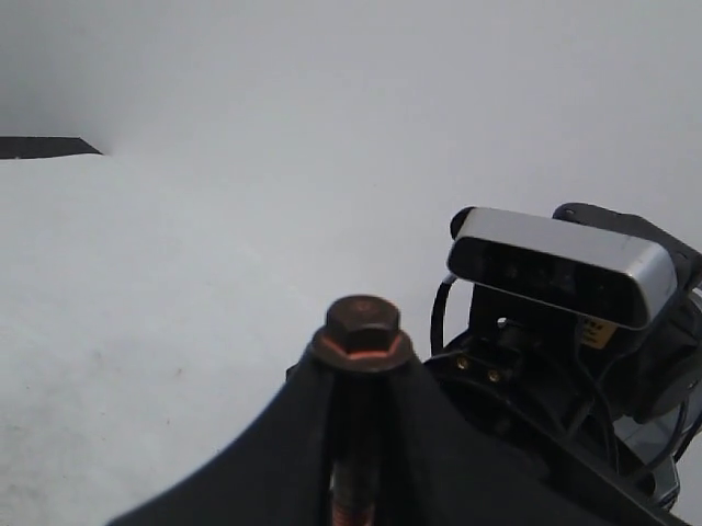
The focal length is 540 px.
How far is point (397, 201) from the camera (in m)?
0.68
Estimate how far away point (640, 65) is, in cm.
56.2
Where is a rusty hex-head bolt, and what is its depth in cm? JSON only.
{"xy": [362, 323], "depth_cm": 10.1}
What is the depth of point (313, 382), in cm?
9.5
